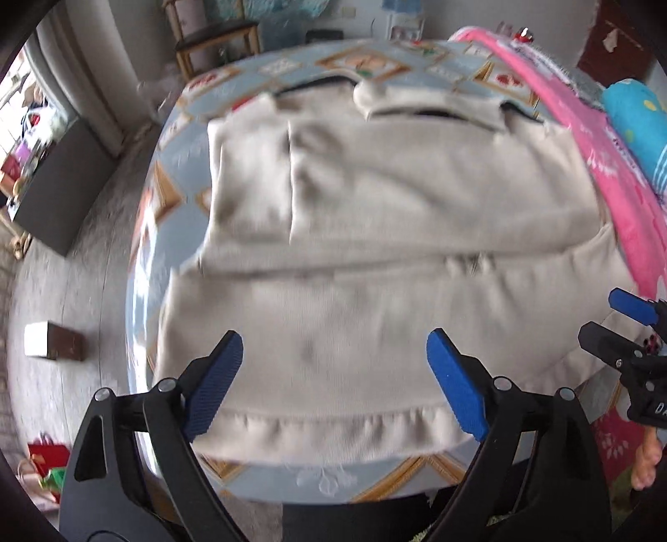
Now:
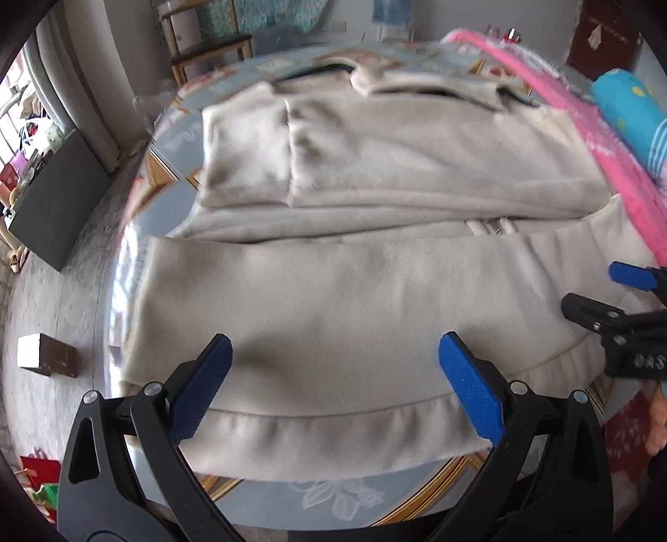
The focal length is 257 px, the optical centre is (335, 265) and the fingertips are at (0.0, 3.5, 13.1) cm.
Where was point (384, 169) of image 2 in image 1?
[376, 208]
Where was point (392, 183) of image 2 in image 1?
[381, 224]
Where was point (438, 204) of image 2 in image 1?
[421, 245]
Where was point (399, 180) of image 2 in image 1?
[387, 222]
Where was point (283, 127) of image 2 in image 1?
[285, 156]
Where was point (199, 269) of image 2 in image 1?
[214, 302]
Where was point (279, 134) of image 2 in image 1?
[281, 164]
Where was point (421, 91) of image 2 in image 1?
[421, 111]
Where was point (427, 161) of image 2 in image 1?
[417, 198]
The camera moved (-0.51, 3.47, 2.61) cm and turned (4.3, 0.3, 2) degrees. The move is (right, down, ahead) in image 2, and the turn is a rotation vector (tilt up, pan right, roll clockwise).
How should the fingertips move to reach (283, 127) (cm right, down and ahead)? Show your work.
Same point in image 1: (285, 156)
Lens distortion: too large to triangulate
Estimated depth ≈ 17.8 cm
Right of the camera ≈ -4.1 cm
Down from the camera ≈ -10.9 cm
Offset = (right, down, depth) − fingertips = (-4.1, -10.9, 17.8) − (0.0, 3.5, 13.1) = (-4.1, -14.4, 4.7) cm
Between the fingers? no
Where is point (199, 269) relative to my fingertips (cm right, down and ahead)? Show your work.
Same point in image 1: (214, 302)
Lens distortion: too large to triangulate
Estimated depth ≈ 12.6 cm
Right of the camera ≈ -7.4 cm
Down from the camera ≈ 0.2 cm
Offset = (right, down, depth) − fingertips = (-7.4, 0.2, 12.6) − (0.0, 3.5, 13.1) = (-7.4, -3.3, -0.5) cm
Between the fingers? no
